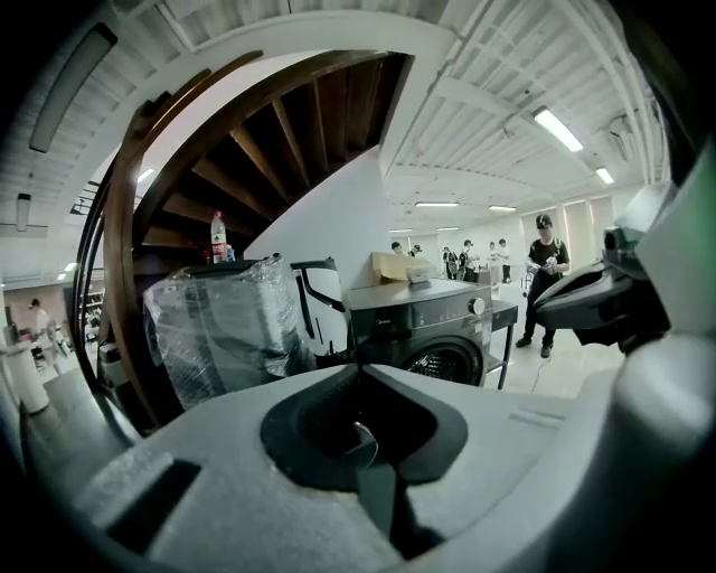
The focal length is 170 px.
- the surface at (235, 226) camera range: 1.31 metres
- the surface at (237, 188) distance from the surface at (309, 193): 0.89 metres
- the surface at (329, 182) distance from viewpoint: 1.79 metres
- the surface at (237, 188) range from camera: 1.02 metres
